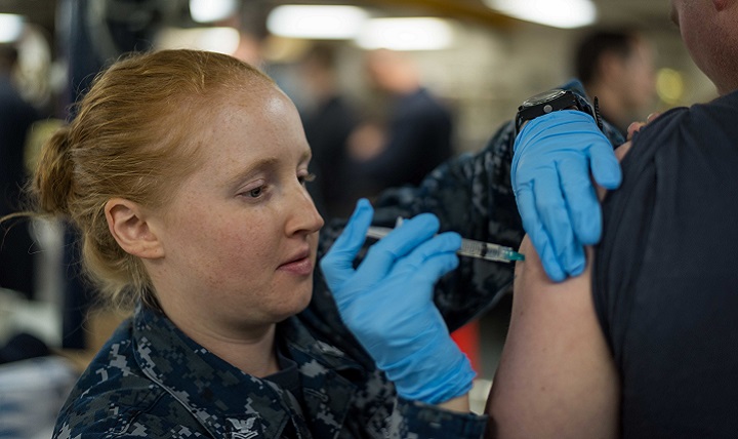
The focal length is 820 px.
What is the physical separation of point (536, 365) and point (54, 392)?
4.73 feet

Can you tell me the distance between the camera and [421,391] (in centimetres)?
118

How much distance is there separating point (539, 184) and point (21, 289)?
4991mm

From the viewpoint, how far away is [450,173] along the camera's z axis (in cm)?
174

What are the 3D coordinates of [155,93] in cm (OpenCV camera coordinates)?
(-35, -21, 135)

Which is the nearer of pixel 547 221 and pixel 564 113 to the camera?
pixel 547 221

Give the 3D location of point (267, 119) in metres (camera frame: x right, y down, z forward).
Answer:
(-0.17, -0.16, 1.34)

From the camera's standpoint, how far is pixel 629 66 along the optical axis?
12.4 ft

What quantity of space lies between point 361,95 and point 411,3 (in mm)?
1519

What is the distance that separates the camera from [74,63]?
2234 mm

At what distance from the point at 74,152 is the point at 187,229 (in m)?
0.26

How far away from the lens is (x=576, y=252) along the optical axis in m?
1.03

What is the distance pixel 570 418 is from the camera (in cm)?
105

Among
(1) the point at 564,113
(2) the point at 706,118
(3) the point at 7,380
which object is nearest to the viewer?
(2) the point at 706,118

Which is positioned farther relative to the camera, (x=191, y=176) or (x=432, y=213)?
(x=432, y=213)

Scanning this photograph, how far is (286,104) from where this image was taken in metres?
1.40

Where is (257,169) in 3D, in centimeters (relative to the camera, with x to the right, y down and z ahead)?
(-18, -8, 131)

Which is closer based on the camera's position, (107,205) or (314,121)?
(107,205)

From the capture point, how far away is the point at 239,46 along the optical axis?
11.7ft

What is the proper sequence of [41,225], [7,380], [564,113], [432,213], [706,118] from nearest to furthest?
[706,118] → [564,113] → [432,213] → [7,380] → [41,225]

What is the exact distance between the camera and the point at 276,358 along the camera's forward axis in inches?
58.7

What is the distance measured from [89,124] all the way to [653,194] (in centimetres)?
92

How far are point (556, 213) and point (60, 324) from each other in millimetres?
1807
